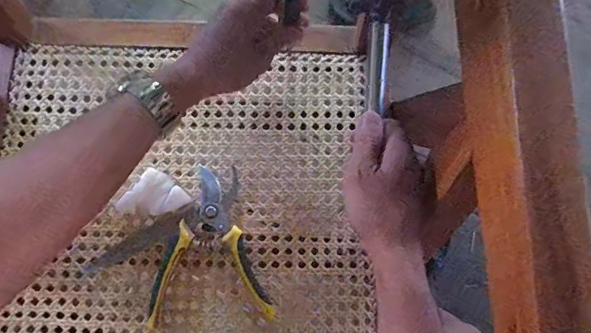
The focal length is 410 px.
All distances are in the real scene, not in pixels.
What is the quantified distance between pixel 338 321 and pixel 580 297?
11.20 inches

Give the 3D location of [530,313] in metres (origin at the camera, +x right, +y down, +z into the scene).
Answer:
(0.125, 0.078, 0.220)

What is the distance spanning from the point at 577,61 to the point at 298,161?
1.043 m

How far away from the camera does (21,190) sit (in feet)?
0.954

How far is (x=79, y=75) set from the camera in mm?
518

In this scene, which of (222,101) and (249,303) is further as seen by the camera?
(222,101)

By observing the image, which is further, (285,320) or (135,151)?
(285,320)

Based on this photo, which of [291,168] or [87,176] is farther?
[291,168]

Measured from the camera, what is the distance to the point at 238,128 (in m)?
0.511

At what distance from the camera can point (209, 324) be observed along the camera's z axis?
0.456 m

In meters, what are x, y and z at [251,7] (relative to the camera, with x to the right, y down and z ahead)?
(-0.041, -0.149, 0.389)

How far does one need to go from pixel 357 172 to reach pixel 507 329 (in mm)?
161

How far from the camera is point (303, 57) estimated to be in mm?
536

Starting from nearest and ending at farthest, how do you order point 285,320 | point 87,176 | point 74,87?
point 87,176, point 285,320, point 74,87

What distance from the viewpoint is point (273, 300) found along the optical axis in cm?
46.3

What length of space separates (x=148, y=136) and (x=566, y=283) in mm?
314

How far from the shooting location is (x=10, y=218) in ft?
0.926

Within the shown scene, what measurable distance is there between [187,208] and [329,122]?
0.203 meters

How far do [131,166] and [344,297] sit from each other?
0.271 m

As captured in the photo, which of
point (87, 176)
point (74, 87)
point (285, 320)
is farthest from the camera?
point (74, 87)

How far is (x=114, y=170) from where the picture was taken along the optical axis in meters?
0.342

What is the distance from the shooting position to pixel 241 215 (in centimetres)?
48.2

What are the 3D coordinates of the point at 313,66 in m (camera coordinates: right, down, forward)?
(0.023, -0.129, 0.533)
